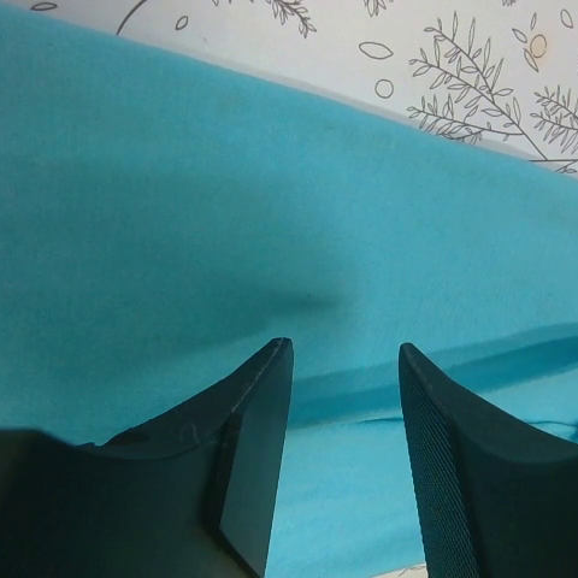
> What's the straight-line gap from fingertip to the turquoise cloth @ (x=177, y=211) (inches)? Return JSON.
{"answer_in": 2.5}
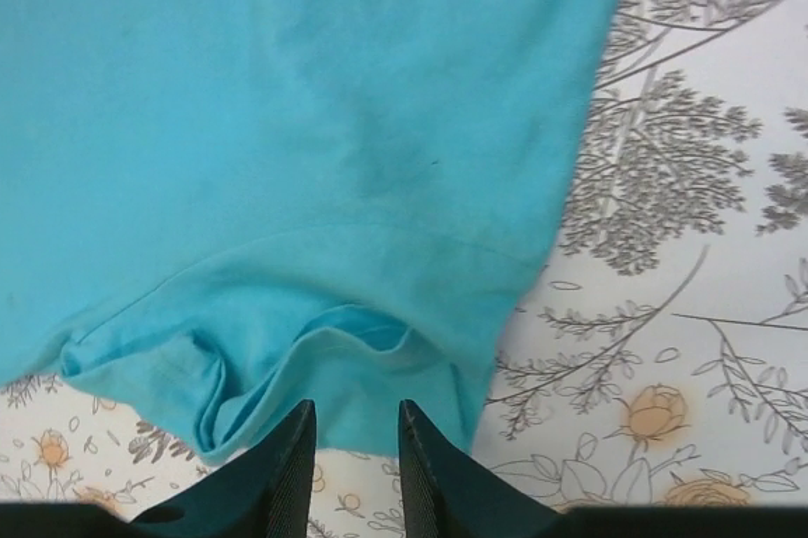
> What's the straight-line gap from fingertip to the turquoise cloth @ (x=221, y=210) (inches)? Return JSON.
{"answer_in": 4.0}
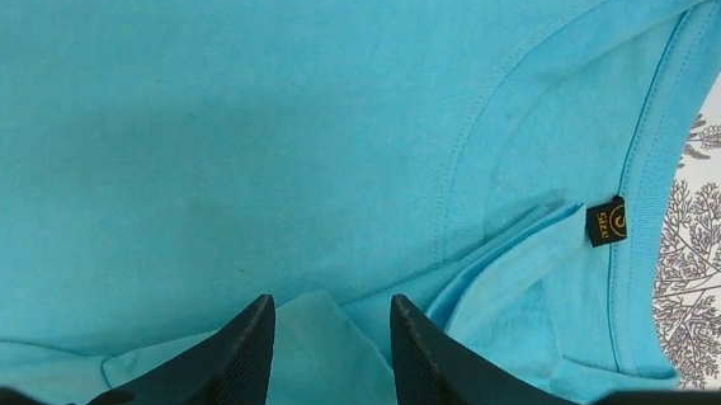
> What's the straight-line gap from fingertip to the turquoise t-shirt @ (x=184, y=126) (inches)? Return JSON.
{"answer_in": 3.1}
